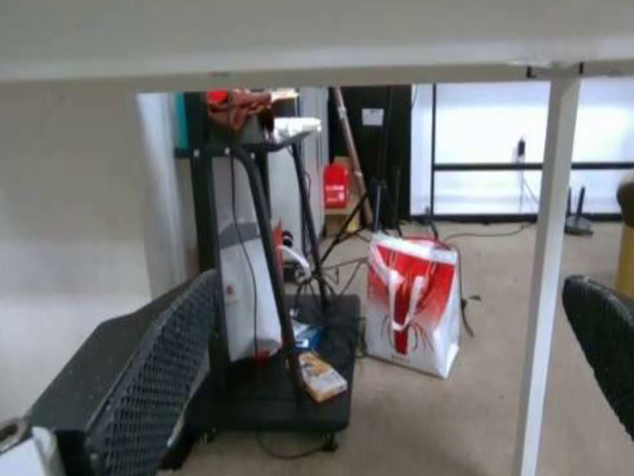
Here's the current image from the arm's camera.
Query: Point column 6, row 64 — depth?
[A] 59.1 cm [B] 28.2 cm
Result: [B] 28.2 cm
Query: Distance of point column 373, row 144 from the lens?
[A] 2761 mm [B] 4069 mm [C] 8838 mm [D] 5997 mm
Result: [A] 2761 mm
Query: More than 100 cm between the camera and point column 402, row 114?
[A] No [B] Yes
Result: [B] Yes
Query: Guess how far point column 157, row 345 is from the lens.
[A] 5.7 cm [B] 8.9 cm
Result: [B] 8.9 cm
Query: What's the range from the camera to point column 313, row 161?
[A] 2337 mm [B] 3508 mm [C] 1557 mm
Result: [A] 2337 mm
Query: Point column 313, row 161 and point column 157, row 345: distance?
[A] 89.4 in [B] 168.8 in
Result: [A] 89.4 in
